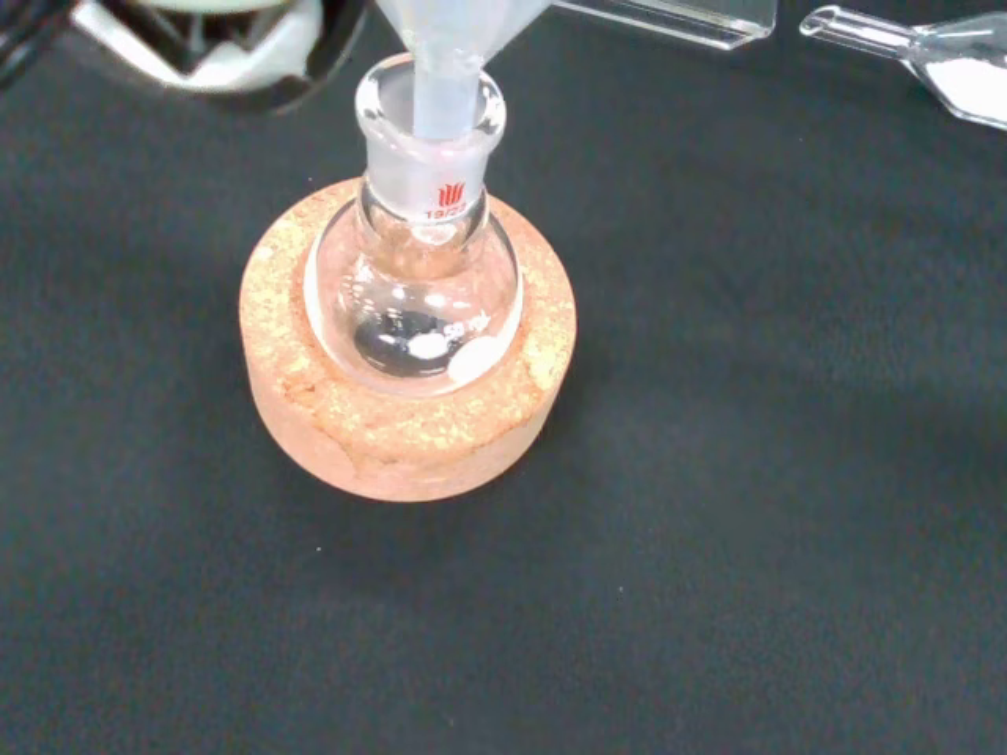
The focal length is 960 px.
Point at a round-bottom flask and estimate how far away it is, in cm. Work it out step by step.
Pixel: (414, 274)
Endpoints: (340, 209), (514, 252)
Size in the image = sqrt((514 - 340)**2 + (252 - 209)**2) = 179 px
Actual size ~ 4.0 cm
Distance = focal length * actual size / size in the image = 960 * 4.0 / 179 = 21.5 cm
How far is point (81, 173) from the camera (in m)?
0.26
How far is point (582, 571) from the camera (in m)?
0.23
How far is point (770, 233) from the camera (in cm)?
29.4
